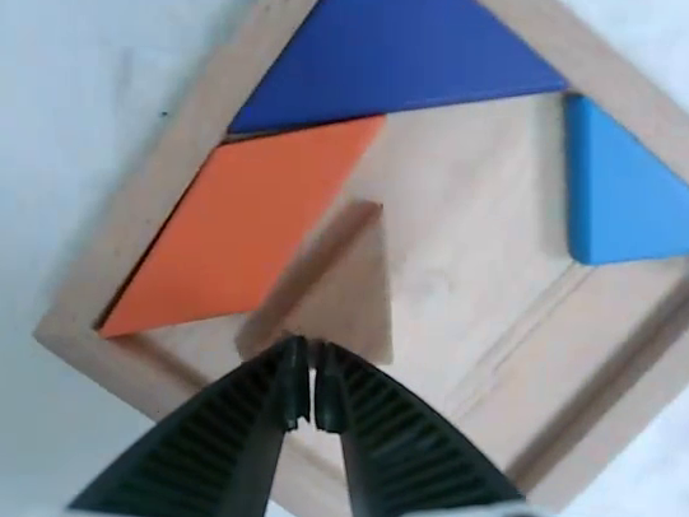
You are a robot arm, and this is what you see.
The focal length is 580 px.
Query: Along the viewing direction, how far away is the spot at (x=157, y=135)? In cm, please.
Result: roughly 12.8 cm
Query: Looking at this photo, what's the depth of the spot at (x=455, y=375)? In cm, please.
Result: roughly 14.2 cm
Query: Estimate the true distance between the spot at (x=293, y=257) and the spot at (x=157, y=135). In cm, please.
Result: roughly 4.1 cm
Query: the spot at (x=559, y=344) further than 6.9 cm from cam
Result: yep
